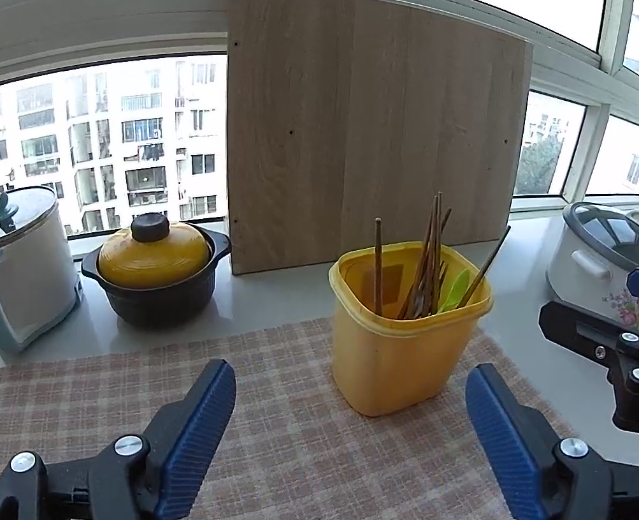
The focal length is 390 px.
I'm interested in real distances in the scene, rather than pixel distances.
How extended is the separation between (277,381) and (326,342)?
8.6 cm

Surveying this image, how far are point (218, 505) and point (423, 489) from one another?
7.34 inches

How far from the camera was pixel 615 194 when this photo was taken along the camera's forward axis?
3.767 ft

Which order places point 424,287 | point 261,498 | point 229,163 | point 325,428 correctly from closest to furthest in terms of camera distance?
point 261,498 < point 325,428 < point 424,287 < point 229,163

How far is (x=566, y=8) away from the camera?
2.218 ft

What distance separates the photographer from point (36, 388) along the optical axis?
35.2 centimetres

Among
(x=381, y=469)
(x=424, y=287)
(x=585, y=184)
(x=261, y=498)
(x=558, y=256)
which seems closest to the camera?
(x=261, y=498)

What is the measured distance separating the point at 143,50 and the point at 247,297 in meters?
0.38

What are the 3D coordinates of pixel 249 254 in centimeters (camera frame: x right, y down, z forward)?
(-10.4, -0.8, 57.7)

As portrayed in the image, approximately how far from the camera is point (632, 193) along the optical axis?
3.933ft

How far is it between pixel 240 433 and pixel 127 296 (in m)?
0.20

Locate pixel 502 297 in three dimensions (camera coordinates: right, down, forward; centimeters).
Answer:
(29.3, 6.0, 57.9)

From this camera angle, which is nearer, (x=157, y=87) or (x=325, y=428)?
(x=325, y=428)

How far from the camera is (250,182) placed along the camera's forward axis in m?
0.53

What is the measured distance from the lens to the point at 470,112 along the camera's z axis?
1.996 ft

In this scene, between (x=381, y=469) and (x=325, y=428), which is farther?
(x=325, y=428)

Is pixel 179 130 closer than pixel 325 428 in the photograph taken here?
No

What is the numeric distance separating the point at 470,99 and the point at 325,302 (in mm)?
420

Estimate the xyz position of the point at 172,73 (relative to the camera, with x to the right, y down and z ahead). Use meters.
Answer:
(-0.230, -0.286, 0.526)

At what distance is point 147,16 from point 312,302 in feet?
1.49

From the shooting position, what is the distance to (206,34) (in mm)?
451

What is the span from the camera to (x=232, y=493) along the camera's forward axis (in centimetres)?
29.7

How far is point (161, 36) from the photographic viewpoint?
0.43 m
